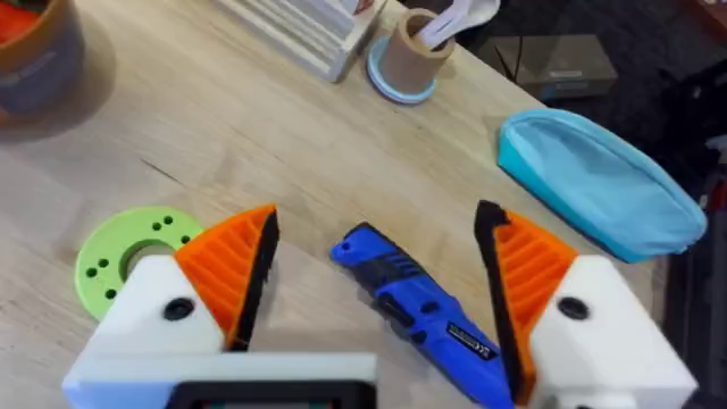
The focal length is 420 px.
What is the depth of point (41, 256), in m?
0.283
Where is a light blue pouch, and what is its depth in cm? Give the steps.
Location: (599, 182)
Edge pixels: (508, 118), (688, 246)
Span in the image = √((688 − 508)² + (246 − 118)²) = 221 px
Real span ≈ 23.0 cm
Distance = focal length × real span / span in the image = 420 × 23.0 / 221 = 43.7 cm
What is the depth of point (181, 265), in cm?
13.8
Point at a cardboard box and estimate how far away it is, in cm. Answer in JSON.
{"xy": [566, 69], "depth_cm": 180.5}
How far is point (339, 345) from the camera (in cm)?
33.6
